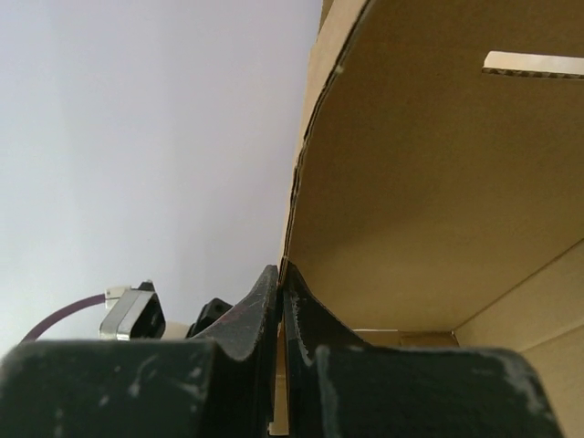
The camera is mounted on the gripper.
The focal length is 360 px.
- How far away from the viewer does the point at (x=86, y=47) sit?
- Approx. 580mm.
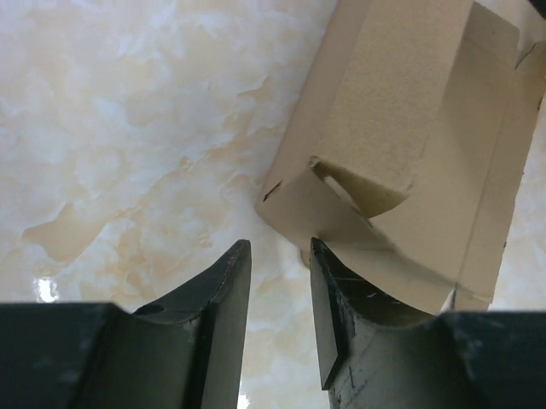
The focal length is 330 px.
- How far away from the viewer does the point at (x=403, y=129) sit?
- Approx. 95mm.
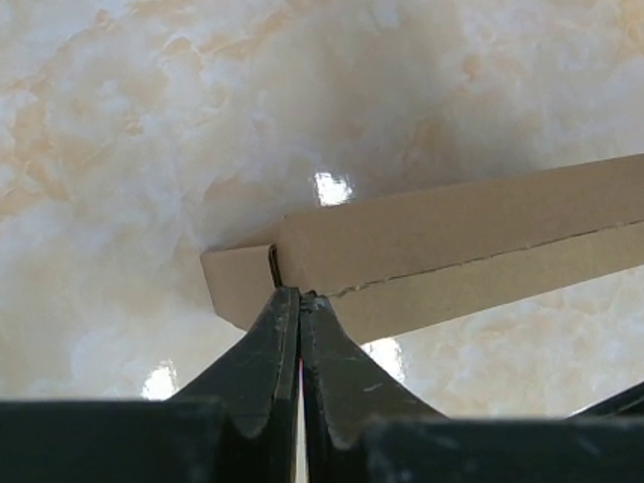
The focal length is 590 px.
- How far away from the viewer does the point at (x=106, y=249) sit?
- Approx. 262mm.
